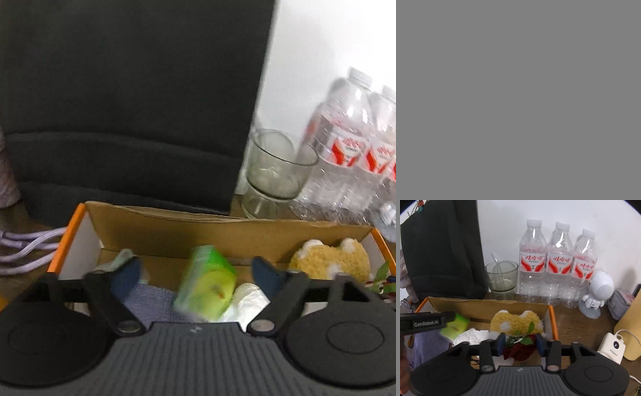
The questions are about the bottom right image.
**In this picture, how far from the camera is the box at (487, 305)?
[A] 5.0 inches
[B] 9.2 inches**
[B] 9.2 inches

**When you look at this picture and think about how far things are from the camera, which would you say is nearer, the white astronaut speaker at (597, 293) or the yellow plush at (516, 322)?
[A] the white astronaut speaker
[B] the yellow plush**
[B] the yellow plush

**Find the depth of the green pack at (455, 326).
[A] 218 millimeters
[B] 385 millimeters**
[A] 218 millimeters

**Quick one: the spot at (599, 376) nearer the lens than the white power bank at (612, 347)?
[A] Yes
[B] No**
[A] Yes

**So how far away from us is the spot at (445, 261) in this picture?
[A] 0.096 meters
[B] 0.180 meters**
[B] 0.180 meters

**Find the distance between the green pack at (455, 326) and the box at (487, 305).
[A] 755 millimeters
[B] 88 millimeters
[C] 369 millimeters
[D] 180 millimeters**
[B] 88 millimeters

